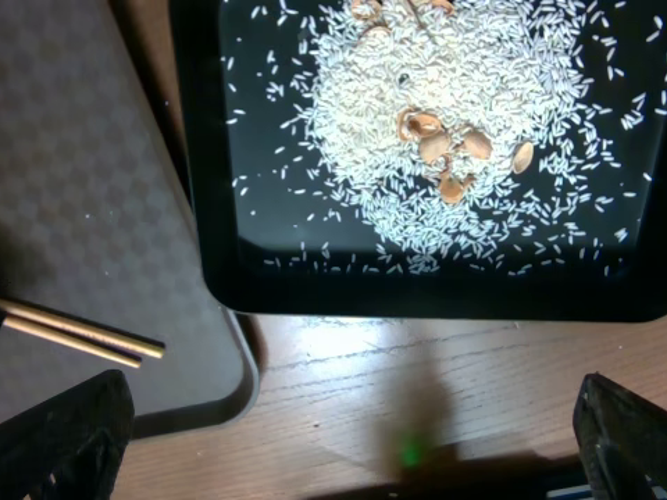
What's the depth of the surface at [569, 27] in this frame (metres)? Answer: 0.229 m
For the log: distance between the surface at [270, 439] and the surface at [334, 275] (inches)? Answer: 6.0 in
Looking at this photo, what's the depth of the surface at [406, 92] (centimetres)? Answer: 24.7 cm
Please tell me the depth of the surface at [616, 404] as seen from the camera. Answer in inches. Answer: 3.0 in
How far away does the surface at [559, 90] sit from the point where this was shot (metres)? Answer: 0.240 m
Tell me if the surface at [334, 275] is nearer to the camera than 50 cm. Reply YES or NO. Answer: YES
